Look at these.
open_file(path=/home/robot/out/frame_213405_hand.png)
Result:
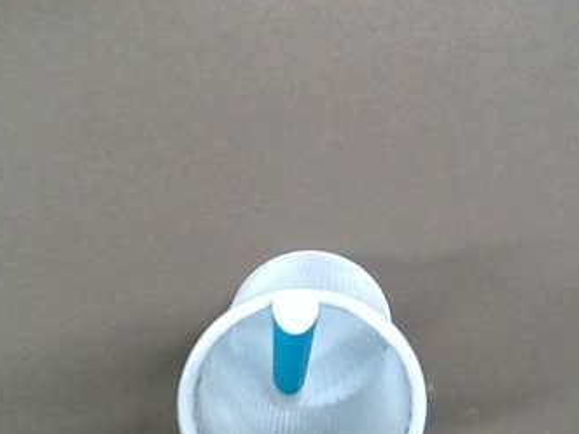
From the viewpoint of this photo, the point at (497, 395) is 0.34 metres away.
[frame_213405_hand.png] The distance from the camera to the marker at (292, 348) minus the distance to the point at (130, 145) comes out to -0.10 metres.
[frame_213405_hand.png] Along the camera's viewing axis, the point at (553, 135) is 0.33 metres out.
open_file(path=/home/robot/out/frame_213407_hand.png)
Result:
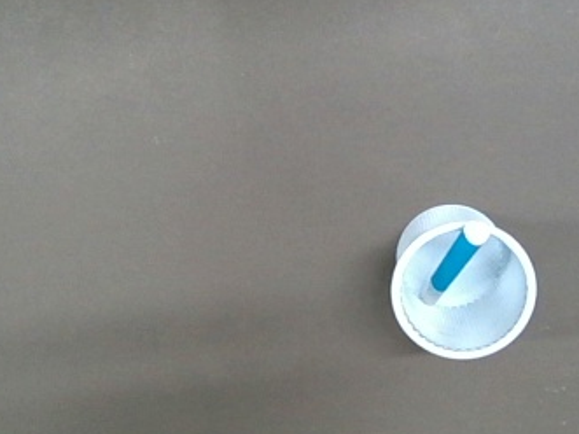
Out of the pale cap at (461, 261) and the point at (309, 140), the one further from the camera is the point at (309, 140).
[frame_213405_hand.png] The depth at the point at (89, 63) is 0.33 metres.
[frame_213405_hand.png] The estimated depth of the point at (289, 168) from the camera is 0.33 metres.
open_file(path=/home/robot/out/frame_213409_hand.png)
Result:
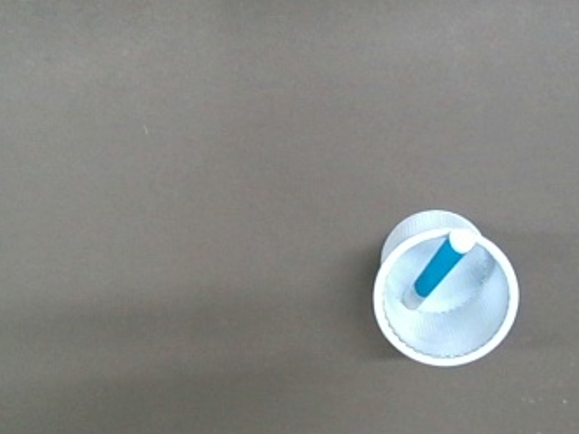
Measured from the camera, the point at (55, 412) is 0.57 metres away.
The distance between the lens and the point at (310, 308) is 0.53 metres.
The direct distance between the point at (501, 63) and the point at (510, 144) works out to 0.06 metres.
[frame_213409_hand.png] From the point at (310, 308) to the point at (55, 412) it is 0.23 metres.
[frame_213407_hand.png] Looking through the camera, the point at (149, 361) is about 0.56 metres away.
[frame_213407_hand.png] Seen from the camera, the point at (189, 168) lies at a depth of 0.53 metres.
